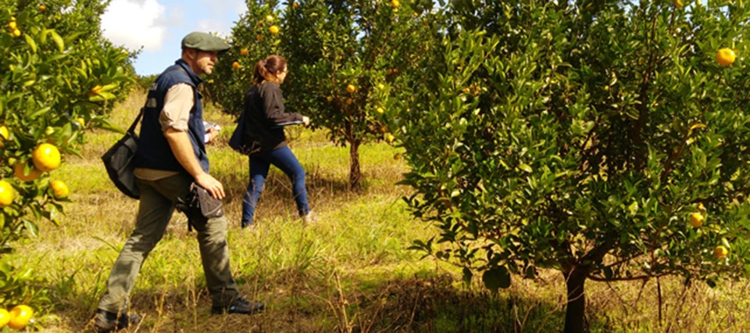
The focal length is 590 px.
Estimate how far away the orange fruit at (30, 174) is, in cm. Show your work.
Edges: (13, 167), (40, 176)
Real size: about 10.1 cm
Size in the image = sqrt((40 - 13)^2 + (176 - 167)^2) = 28 px
Depth = focal length * real size / size in the image = 590 * 10.1 / 28 = 212.8 cm
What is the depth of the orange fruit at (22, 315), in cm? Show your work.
Edges: (9, 315), (33, 315)
Real size: about 9.5 cm
Size in the image = 33 - 9 = 24 px
Depth = focal length * real size / size in the image = 590 * 9.5 / 24 = 233.5 cm
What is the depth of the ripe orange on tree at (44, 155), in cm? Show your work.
Edges: (32, 157), (61, 157)
Real size: about 10.0 cm
Size in the image = 61 - 32 = 29 px
Depth = focal length * real size / size in the image = 590 * 10.0 / 29 = 203.4 cm
